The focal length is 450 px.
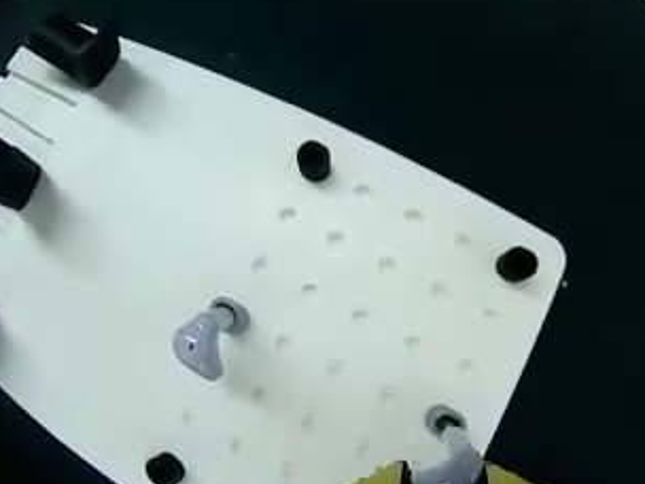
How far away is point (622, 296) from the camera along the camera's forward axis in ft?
0.499

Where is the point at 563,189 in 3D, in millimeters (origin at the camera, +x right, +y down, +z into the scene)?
(97, -24, 165)

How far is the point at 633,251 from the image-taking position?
0.513 ft

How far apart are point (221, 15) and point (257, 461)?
0.633 feet

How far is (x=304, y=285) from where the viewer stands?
15.4 centimetres

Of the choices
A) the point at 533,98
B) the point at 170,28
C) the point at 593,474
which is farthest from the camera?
the point at 170,28

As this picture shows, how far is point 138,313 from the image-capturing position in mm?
156

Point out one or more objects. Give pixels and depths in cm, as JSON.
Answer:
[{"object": "small lavender earbud", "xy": [442, 480], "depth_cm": 9.7}]

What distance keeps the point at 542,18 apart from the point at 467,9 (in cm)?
4.0

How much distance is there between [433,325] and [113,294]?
4.73 inches

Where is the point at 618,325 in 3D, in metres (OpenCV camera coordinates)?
(0.118, 0.032, 0.149)

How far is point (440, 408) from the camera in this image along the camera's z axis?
13.6 cm

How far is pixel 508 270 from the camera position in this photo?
0.469 feet

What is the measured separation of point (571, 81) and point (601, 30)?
0.161ft

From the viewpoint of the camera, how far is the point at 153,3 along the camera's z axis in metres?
0.204

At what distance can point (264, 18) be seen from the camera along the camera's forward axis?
0.194 meters

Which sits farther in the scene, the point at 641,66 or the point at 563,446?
the point at 641,66

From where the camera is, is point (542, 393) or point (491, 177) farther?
point (491, 177)
